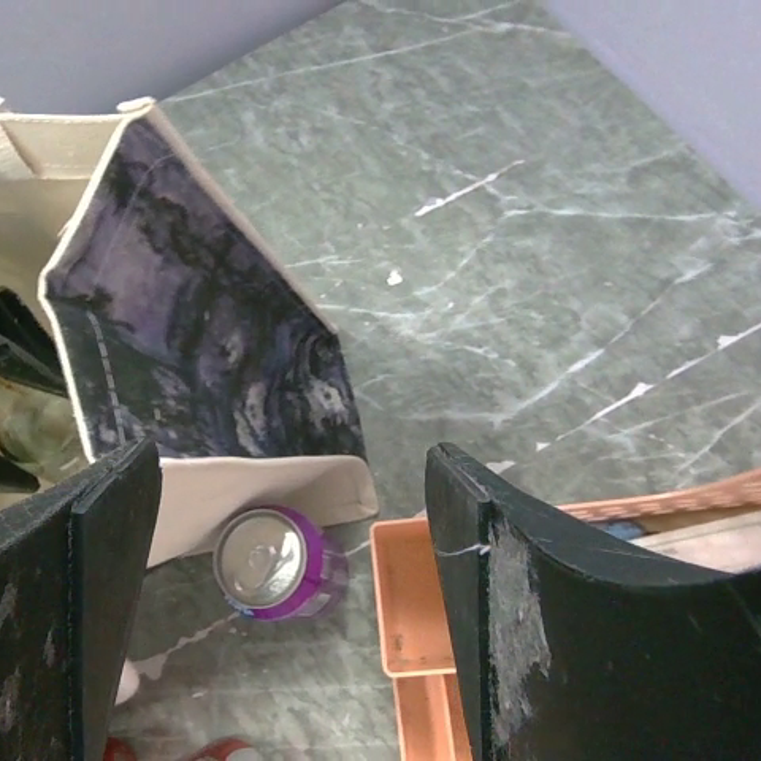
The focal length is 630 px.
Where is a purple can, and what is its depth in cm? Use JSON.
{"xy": [278, 569], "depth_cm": 34.6}
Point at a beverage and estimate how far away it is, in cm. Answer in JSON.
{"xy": [35, 428], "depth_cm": 33.2}
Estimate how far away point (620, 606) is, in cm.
6.0
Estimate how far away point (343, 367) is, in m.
0.499
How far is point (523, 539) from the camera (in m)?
0.086
